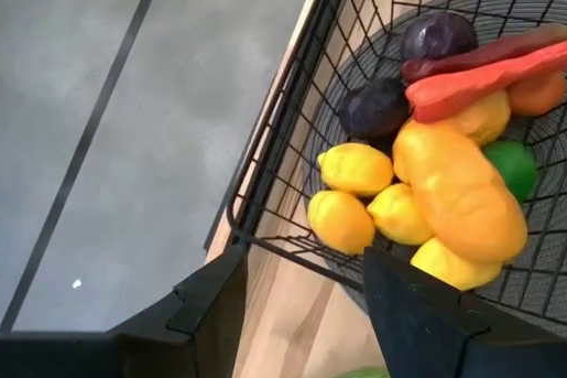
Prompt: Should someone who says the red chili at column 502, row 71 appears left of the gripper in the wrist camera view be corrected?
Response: Yes

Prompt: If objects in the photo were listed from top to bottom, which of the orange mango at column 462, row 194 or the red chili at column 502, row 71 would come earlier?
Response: The red chili

